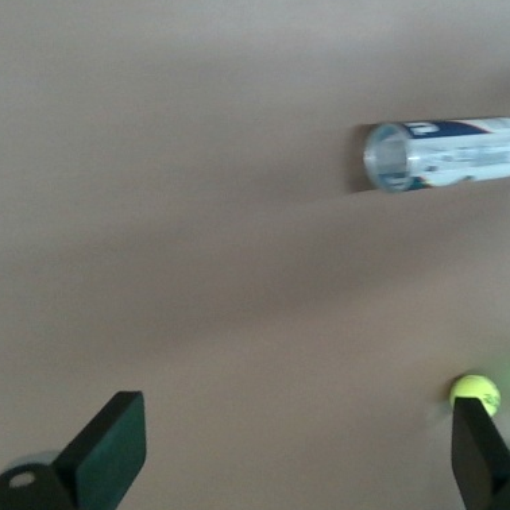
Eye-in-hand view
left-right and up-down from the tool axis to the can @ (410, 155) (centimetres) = right 9.1, up 10.4
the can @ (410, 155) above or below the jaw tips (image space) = above
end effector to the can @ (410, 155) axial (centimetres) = 38.9
